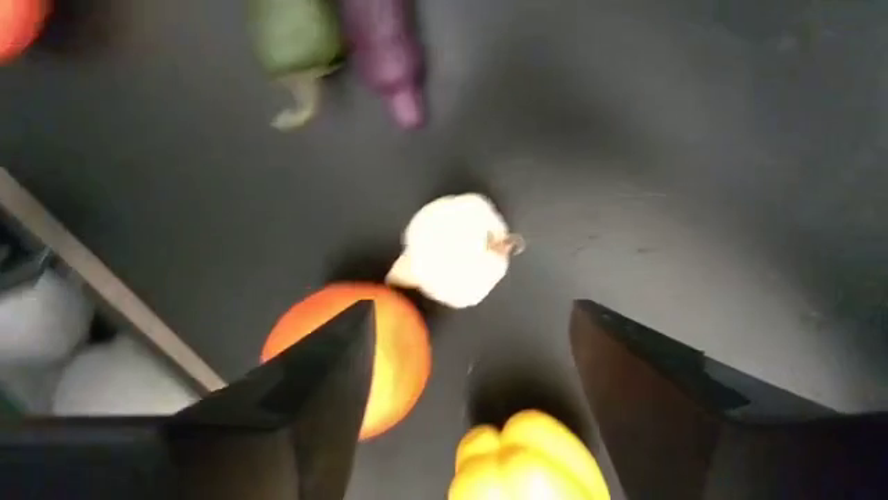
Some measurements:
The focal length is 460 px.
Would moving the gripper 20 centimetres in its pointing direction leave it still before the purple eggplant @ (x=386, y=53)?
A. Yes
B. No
B
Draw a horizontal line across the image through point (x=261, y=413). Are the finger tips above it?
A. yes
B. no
A
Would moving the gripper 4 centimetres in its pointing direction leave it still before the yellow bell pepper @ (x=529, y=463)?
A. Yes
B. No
A
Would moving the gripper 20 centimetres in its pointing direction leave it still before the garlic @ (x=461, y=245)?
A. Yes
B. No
B
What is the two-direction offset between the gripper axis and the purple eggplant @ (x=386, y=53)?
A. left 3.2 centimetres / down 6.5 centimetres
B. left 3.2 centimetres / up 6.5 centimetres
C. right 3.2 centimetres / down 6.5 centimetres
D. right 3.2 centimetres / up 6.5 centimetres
B
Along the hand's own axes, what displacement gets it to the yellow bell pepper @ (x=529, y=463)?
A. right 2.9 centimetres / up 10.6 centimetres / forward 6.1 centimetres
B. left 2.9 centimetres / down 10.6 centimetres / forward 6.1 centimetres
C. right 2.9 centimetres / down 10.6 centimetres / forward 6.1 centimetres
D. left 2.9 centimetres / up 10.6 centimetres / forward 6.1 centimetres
C
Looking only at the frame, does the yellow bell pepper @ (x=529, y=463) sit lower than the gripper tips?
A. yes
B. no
A
